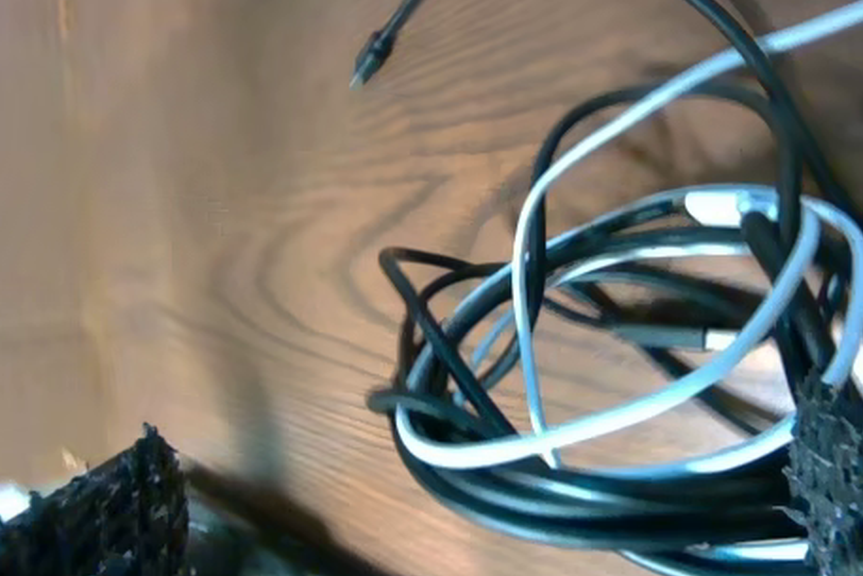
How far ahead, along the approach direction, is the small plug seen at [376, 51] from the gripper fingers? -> About 22.8 cm.
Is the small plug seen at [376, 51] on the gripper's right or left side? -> Left.
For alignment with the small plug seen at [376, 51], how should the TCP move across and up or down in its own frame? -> Left 4.3 cm; up 3.5 cm.
